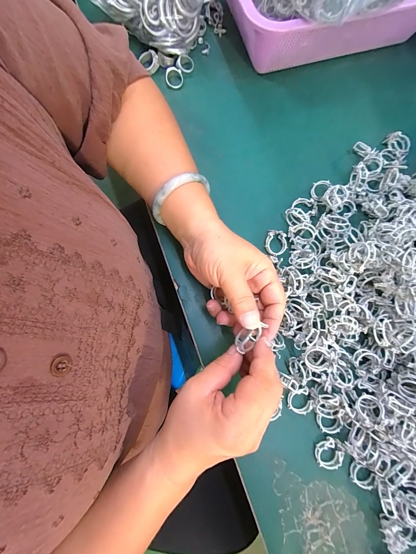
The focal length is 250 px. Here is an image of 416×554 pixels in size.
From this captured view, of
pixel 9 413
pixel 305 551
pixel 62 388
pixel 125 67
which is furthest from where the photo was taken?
pixel 305 551

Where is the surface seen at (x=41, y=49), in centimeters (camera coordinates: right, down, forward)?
(-10.9, -14.9, 16.5)

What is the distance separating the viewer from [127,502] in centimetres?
19.2

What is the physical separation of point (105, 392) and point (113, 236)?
0.119m

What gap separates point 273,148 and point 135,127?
0.181m

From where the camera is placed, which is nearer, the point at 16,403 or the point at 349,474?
the point at 16,403

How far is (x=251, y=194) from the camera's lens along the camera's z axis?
1.071 ft

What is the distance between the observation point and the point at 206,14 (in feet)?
1.184

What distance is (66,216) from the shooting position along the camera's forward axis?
0.168 metres

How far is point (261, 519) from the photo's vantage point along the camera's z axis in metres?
0.255

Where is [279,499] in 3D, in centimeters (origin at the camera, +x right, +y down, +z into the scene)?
(7.4, 22.8, 25.8)

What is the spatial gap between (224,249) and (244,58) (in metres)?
0.319

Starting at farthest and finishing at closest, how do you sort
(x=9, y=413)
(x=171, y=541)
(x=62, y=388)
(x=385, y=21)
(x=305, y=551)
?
1. (x=171, y=541)
2. (x=385, y=21)
3. (x=305, y=551)
4. (x=62, y=388)
5. (x=9, y=413)

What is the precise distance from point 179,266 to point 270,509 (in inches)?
10.65

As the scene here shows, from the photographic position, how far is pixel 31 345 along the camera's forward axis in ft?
0.493

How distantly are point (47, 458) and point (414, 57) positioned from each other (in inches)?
25.34

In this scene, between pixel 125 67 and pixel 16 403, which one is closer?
pixel 16 403

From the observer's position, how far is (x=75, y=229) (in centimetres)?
17.3

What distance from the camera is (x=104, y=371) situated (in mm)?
184

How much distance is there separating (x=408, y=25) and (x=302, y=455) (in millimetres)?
553

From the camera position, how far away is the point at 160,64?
347 millimetres

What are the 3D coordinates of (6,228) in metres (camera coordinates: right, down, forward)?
(-0.113, -0.027, 0.141)

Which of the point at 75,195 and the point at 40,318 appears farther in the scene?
the point at 75,195
